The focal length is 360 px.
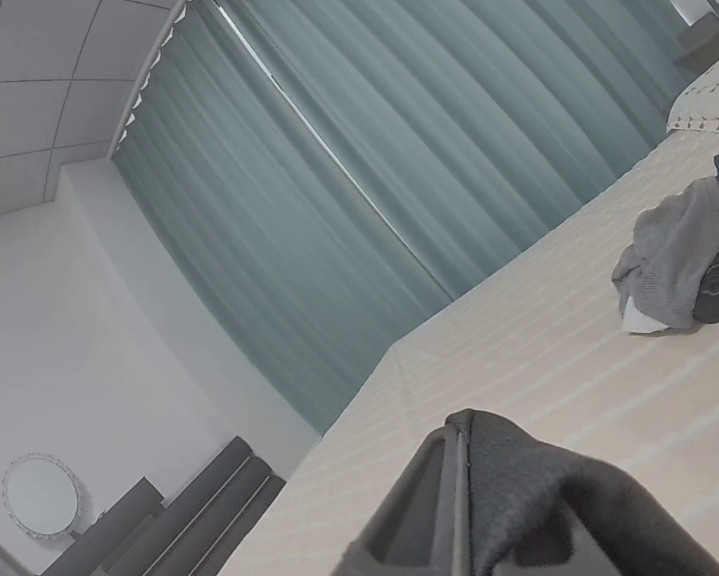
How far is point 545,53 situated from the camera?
47.24 inches

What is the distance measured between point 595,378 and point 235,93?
2290mm

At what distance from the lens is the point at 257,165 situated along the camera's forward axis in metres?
2.098

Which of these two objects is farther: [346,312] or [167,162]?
[167,162]

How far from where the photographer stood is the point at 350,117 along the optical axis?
172.6 centimetres

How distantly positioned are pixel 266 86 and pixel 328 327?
144.6cm

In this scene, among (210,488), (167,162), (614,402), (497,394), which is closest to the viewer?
(614,402)

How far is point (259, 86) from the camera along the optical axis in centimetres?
190.0

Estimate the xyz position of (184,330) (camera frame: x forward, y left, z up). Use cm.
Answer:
(261.2, 125.6, -31.7)

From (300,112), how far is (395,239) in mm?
854

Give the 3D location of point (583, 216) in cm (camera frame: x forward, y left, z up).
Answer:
(102.5, -72.9, 22.5)

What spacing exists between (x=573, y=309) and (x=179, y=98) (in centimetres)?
264.4

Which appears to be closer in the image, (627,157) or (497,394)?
(497,394)

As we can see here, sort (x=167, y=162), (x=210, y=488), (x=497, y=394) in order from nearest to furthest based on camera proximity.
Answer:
(x=497, y=394) < (x=210, y=488) < (x=167, y=162)

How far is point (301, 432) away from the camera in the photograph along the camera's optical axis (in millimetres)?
2750

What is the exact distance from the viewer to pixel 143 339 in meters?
2.515

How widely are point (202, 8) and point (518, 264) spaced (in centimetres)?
242.6

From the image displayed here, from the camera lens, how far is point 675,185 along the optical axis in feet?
1.978

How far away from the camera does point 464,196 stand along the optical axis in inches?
63.36

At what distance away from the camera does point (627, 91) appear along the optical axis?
109.6 cm

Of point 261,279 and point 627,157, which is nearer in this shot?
point 627,157

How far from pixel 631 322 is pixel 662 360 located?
81 mm

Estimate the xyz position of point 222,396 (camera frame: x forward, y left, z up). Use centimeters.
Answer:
(254.8, 96.4, -75.2)
